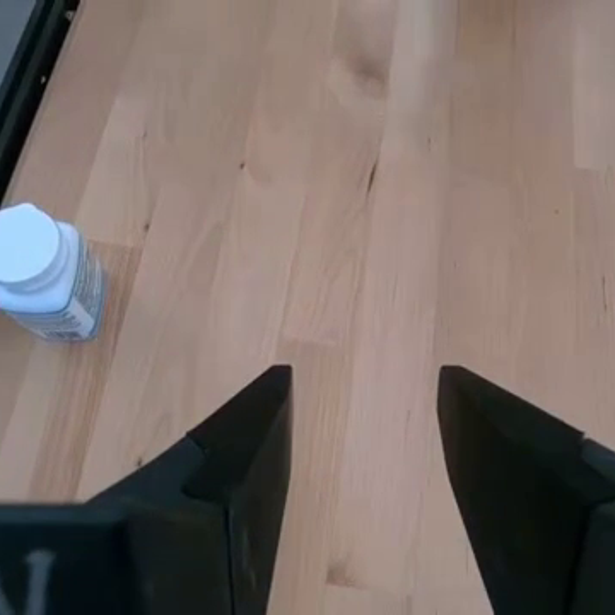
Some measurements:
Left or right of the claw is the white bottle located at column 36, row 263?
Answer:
left
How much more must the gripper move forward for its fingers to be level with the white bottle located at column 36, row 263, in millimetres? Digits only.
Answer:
152
